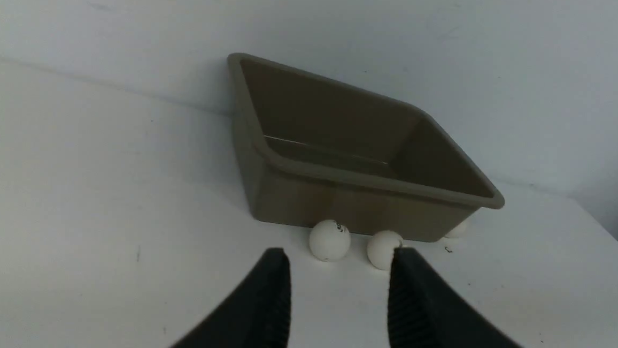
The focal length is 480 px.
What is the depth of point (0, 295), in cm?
30.4
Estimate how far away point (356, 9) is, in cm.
58.6
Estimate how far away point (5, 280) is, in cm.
31.5
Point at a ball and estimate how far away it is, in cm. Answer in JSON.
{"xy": [329, 237], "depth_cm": 44.8}
